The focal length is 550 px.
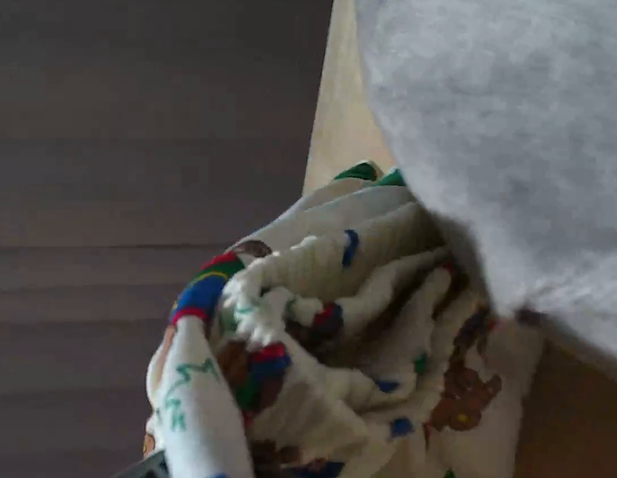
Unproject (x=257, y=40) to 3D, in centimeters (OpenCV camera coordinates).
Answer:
(-7.2, -30.2, 84.1)

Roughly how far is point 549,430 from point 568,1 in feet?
0.470

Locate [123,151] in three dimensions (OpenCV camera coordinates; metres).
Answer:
(-0.292, -0.145, 0.860)

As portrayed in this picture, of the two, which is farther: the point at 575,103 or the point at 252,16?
the point at 252,16

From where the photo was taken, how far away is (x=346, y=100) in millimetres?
354

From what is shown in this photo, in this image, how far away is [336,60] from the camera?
1.202 ft

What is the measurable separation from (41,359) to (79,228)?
31.2 centimetres

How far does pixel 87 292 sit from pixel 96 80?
39.3cm

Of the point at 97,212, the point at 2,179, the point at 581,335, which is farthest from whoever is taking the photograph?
the point at 97,212

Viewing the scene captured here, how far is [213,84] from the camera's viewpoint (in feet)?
2.803

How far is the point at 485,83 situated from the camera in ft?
0.456

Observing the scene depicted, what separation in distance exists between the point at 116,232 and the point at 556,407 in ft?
2.787

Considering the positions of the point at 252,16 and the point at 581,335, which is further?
the point at 252,16

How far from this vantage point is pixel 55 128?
806 millimetres

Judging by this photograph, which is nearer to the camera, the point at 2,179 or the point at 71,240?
the point at 2,179

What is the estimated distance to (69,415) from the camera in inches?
43.11

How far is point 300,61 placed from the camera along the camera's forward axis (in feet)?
2.885

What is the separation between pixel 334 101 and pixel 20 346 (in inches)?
35.05

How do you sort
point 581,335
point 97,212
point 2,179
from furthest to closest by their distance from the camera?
point 97,212 > point 2,179 > point 581,335

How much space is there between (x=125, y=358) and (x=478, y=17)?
1.050m

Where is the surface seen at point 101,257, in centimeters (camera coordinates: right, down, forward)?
(-36.7, 2.8, 94.6)

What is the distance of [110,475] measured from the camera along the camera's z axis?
3.995ft

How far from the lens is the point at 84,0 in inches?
28.78
